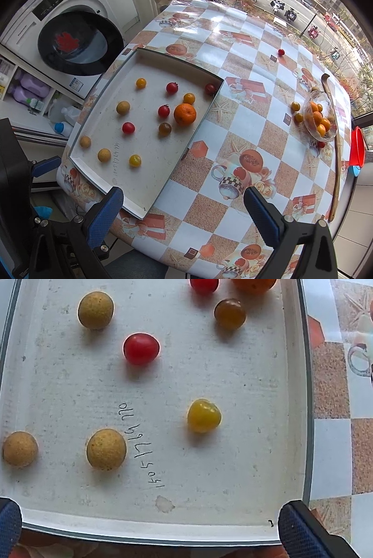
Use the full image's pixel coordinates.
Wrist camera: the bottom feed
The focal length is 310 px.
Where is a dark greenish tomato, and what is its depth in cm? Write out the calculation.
Position in the image: (229, 314)
Endpoints: (222, 300), (237, 330)
Apparent span = √((237 − 222)² + (330 − 300)²) = 34 px
Real span ≈ 2.4 cm
Depth = focal length × real span ÷ apparent span = 310 × 2.4 ÷ 34 = 21.9 cm
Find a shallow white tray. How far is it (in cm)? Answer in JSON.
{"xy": [45, 511], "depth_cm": 21.3}
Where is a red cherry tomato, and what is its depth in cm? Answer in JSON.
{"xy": [204, 279], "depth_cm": 21.0}
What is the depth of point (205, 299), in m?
0.227
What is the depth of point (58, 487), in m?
0.214
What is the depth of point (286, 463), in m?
0.209
